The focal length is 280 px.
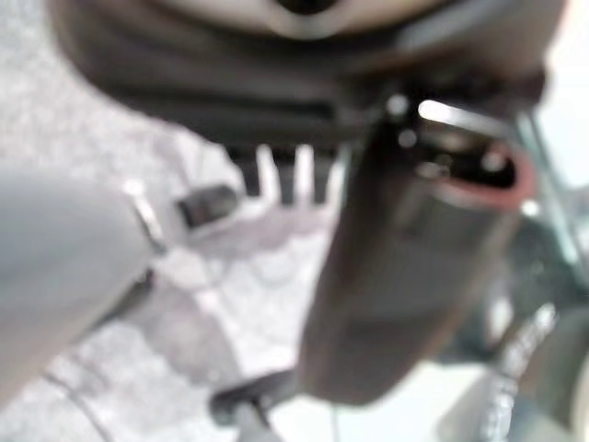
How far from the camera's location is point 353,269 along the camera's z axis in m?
0.064

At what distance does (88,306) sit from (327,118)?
0.128 metres

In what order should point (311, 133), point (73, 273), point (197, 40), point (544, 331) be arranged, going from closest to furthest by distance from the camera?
point (197, 40) < point (311, 133) < point (73, 273) < point (544, 331)

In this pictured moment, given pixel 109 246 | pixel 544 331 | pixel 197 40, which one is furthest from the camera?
pixel 544 331

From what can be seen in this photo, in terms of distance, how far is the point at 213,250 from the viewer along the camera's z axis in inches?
19.57

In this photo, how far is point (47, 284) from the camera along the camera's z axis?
0.098 meters

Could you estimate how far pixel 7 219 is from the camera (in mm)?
86

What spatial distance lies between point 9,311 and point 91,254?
44 millimetres

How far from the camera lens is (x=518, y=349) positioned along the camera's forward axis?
24.0 centimetres

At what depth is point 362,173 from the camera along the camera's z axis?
0.197ft

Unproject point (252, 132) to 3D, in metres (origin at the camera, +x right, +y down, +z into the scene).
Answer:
(-0.015, -0.026, 0.074)

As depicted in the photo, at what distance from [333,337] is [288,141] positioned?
0.184ft

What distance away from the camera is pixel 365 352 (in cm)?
7.2

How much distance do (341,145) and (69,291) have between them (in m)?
0.116

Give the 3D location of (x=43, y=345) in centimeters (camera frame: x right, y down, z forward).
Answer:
(-9.5, 4.1, 10.0)

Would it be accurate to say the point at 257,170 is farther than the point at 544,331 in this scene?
No

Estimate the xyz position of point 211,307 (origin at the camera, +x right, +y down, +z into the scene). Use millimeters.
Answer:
(-172, 135, 497)

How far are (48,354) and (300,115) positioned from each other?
131 mm

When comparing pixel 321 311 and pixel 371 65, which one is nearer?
pixel 371 65

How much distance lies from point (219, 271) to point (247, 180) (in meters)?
0.390

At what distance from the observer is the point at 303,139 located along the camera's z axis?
7.8cm

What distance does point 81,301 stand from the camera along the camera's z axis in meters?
0.115

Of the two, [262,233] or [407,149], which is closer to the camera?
[407,149]
